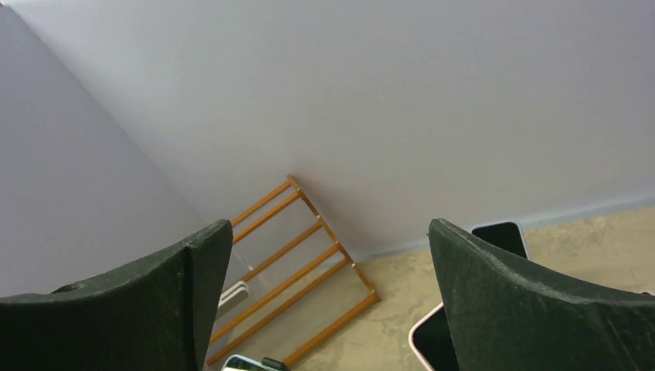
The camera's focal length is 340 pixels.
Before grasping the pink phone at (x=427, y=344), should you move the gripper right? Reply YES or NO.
YES
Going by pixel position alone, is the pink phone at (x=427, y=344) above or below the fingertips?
below
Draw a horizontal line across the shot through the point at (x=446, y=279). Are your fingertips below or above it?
above
